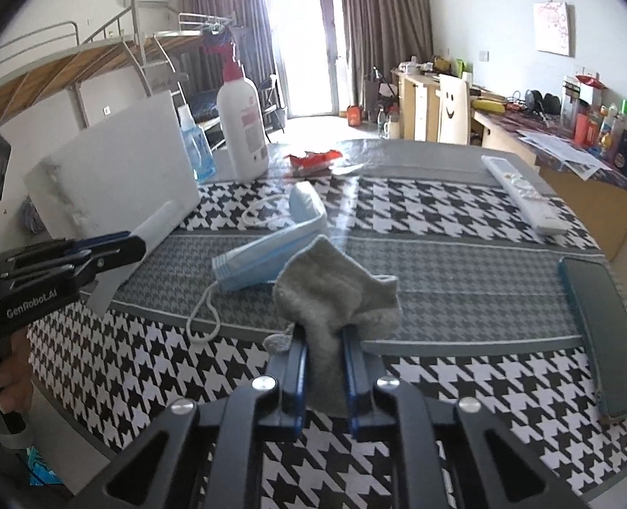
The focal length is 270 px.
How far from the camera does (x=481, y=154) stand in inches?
15.12

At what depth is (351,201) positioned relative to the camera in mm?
295

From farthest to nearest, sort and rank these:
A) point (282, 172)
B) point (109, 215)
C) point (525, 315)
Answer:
point (282, 172)
point (109, 215)
point (525, 315)

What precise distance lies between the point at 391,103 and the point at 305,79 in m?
1.429

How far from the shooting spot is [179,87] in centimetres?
166.1

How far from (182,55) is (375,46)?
2.737 metres

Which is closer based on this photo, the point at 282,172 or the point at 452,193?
the point at 452,193

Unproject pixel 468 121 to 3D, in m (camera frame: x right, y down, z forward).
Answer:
(0.536, -0.475, 0.749)

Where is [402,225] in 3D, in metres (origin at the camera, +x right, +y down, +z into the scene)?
(0.087, -0.029, 0.253)

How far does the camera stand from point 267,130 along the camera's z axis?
10.426ft

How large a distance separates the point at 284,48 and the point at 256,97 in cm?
376.7

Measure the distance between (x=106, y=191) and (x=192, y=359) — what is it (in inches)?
7.09

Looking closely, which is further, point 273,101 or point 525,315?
point 273,101

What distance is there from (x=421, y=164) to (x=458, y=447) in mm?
375

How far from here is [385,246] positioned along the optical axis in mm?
233

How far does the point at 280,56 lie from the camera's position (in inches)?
117.11

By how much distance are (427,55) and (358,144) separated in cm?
346.9

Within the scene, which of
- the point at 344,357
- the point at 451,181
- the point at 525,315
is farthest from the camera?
the point at 451,181

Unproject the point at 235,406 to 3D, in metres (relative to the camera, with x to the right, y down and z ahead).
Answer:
(-0.022, 0.042, 0.064)

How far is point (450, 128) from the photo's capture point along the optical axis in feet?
3.074

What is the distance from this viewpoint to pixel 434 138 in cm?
152.8

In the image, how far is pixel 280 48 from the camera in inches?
115.13

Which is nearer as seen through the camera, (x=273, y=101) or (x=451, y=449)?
(x=451, y=449)
